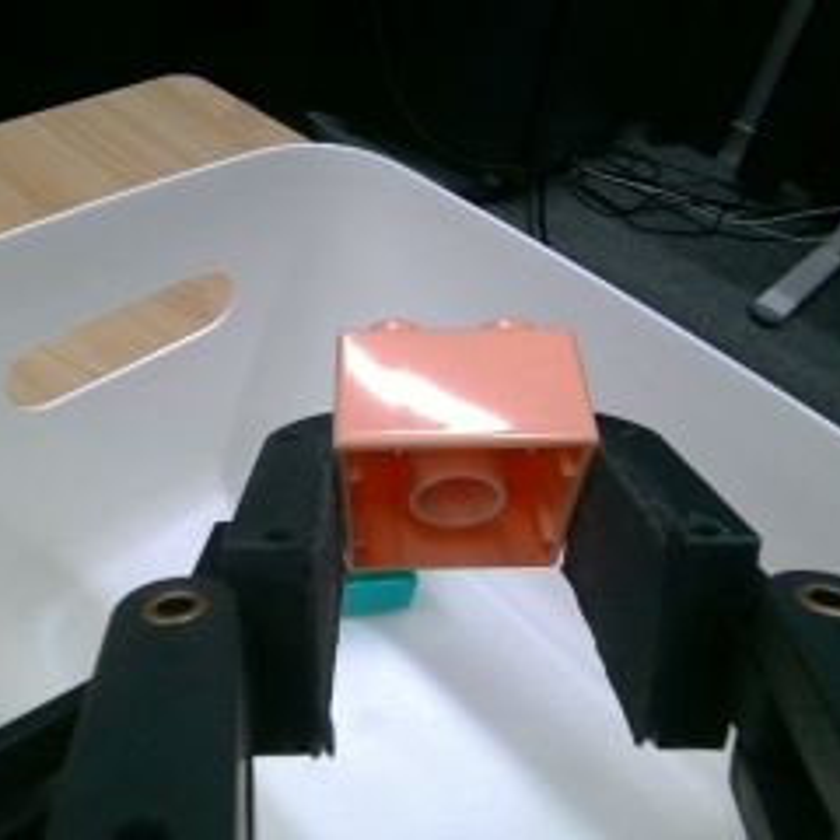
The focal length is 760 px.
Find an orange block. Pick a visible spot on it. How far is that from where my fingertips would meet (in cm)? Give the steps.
Where the fingertips would meet: at (454, 478), depth ≈ 11.2 cm
Orange block: at (463, 421), depth ≈ 9.1 cm
Forward = object depth − fingertip depth = 9.1 − 11.2 = -2.1 cm
Right of the fingertips ≈ -0.1 cm
Down from the fingertips ≈ -0.8 cm
Total distance = √(forward² + right² + down²) = √((-2.1)² + (-0.1)² + (-0.8)²) = 2.2 cm
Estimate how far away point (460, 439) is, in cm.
9.0
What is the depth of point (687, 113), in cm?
200.1
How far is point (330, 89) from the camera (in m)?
1.572
